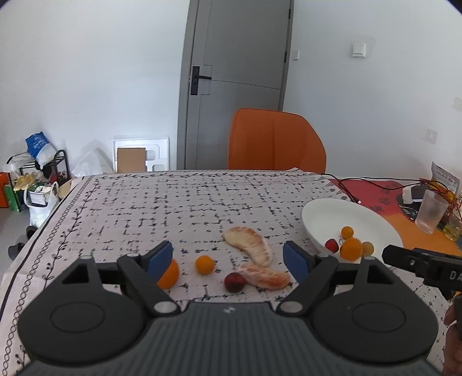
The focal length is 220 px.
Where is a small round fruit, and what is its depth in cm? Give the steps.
Pixel: (204, 264)
Opposite edges: (202, 255), (207, 274)
Span in the image = √((207 - 202)² + (274 - 255)²) = 20 px
Actual span ≈ 2.5 cm
Distance from the camera = focal length × actual span / span in the image = 220 × 2.5 / 20 = 27.5 cm
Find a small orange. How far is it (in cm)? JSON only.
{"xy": [352, 247], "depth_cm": 28.7}
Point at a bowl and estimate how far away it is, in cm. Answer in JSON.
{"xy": [324, 217], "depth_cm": 38.4}
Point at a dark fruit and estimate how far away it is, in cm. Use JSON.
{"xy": [329, 243], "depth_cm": 30.1}
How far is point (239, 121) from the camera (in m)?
0.781
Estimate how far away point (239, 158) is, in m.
0.760
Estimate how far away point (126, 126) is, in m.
1.527
